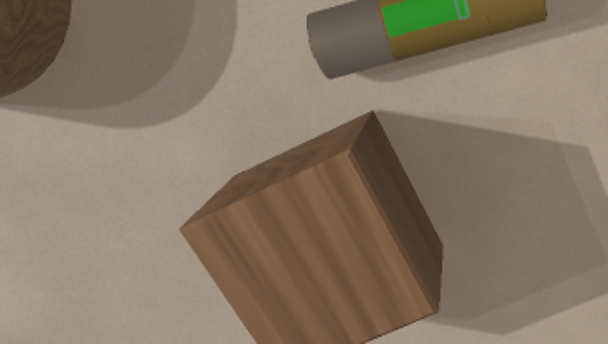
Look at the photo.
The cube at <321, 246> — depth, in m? 0.141 m.
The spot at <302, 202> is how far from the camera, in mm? 139 mm.
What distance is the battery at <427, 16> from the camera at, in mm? 148 mm.
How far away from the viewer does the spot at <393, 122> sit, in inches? 6.7 in.
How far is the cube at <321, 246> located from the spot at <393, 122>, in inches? 1.7 in.
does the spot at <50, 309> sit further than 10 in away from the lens No.
